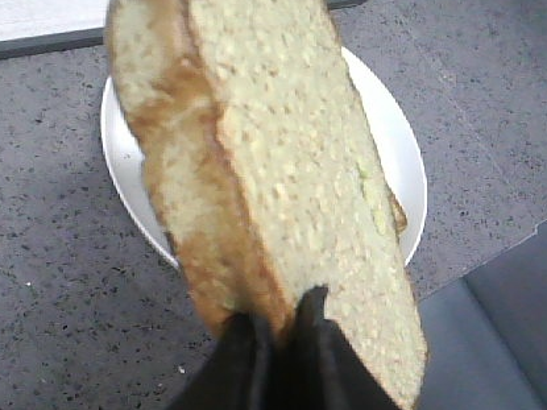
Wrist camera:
From where this photo was taken, how far away is the spot at (189, 335) (millimeters)? Leave out the unit.
298

Compute the depth of the spot at (19, 67) in camera coordinates. [millimeters] Leave out the unit.
326

What is the distance between the camera and the spot at (59, 131) (millimeters)? Leave out the unit.
319

How far away from the viewer does the spot at (54, 235) sit (millimeters)? Leave out the unit.
295

